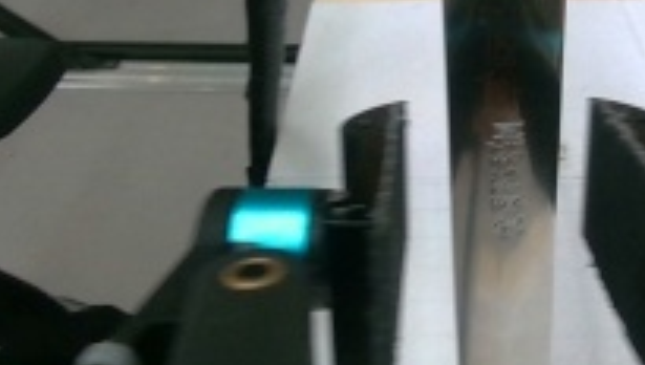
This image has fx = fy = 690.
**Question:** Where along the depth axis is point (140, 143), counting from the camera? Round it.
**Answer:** Around 1.42 m.

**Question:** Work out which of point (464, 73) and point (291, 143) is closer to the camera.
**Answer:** Point (464, 73).

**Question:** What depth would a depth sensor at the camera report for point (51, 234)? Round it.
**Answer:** Around 1.27 m.

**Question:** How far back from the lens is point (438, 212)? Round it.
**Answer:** Around 0.37 m.

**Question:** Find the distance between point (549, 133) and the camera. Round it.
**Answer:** Around 0.09 m.

